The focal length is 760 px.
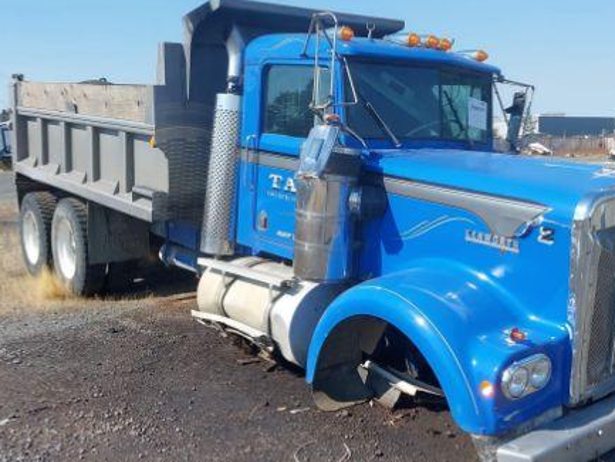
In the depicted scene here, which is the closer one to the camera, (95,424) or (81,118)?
(95,424)

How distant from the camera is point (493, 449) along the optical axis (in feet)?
12.2

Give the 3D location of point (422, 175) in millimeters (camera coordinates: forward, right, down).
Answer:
(4571, 695, -335)

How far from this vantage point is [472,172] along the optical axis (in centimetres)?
439

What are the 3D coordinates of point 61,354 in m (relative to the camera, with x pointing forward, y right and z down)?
(6.37, -1.99, 1.00)

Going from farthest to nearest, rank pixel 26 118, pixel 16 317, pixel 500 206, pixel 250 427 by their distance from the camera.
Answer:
pixel 26 118 > pixel 16 317 > pixel 250 427 > pixel 500 206

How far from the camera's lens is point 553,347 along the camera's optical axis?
375 cm

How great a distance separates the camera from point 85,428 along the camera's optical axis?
489 centimetres

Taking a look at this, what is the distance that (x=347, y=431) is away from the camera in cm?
474

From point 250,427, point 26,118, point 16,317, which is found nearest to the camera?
point 250,427

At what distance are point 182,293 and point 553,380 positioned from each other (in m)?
5.48

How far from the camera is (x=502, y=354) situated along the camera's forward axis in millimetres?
3608

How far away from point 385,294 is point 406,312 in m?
0.23

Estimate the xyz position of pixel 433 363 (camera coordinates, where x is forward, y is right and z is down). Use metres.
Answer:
(3.78, 0.63, 0.66)

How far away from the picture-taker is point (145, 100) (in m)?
6.67

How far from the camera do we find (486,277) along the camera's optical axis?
165 inches

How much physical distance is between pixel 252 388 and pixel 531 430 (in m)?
2.35

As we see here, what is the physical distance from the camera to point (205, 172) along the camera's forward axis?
22.2 ft

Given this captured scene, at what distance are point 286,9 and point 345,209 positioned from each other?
246cm

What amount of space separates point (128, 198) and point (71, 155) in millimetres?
1677

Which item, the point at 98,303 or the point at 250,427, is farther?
the point at 98,303

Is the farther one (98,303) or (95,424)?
(98,303)

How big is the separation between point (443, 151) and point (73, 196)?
16.3 feet
